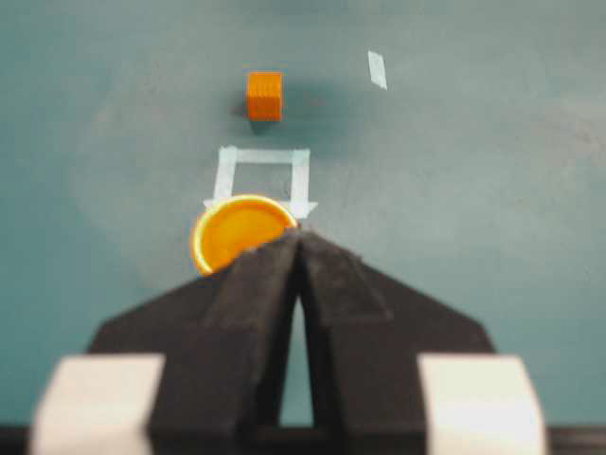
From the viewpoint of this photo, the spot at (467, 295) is 356 mm away.
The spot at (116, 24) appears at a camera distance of 488 mm.
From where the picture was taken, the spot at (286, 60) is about 477 mm away.
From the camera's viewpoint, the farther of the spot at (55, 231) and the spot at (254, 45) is the spot at (254, 45).
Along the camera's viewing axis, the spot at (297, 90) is 457 mm out.
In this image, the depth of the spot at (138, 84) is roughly 455 mm.
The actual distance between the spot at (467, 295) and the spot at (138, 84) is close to 282 mm.
